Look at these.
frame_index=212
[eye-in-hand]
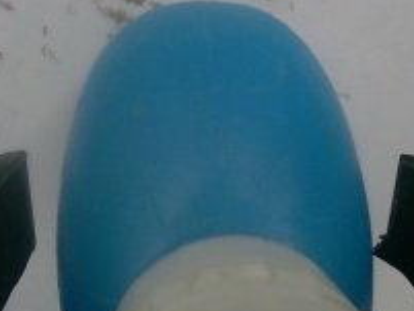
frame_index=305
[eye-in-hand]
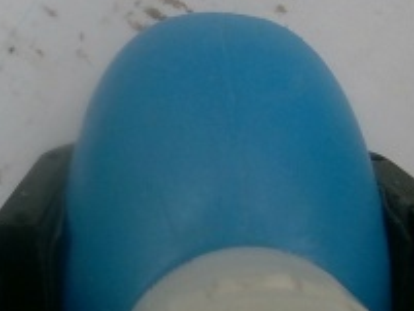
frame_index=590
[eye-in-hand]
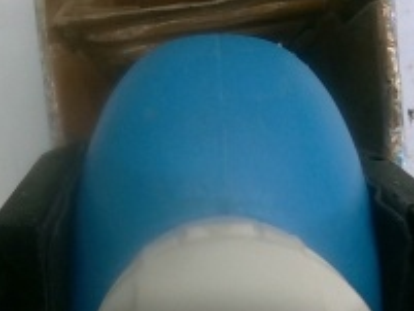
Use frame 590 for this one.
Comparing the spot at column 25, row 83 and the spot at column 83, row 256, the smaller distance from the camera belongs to the spot at column 83, row 256.
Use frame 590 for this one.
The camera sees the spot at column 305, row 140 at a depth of 8 cm.
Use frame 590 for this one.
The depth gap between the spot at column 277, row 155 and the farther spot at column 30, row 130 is 23 cm.
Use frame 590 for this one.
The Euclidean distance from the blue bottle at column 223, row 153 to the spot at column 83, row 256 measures 3 cm.
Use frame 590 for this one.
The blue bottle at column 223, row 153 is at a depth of 8 cm.
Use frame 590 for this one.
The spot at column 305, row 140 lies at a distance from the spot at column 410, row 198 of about 2 cm.
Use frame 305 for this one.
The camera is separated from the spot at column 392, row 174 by 10 cm.
